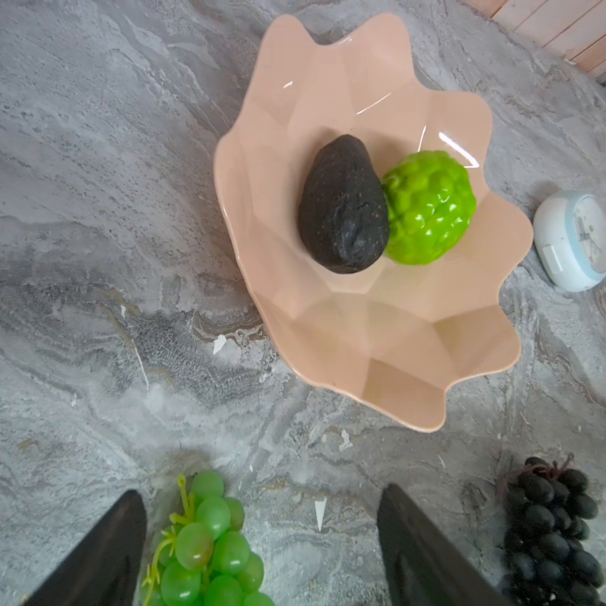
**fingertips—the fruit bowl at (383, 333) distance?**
approximately 186 millimetres

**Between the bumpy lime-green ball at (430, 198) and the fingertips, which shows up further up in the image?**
the bumpy lime-green ball at (430, 198)

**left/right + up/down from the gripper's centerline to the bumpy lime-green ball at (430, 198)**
105 millimetres right, then 50 millimetres up

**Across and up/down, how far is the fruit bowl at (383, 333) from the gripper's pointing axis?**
90 millimetres right, then 41 millimetres down

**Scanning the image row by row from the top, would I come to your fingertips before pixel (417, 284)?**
no

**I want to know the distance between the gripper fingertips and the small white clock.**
approximately 431 millimetres

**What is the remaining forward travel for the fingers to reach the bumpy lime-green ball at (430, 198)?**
approximately 155 millimetres

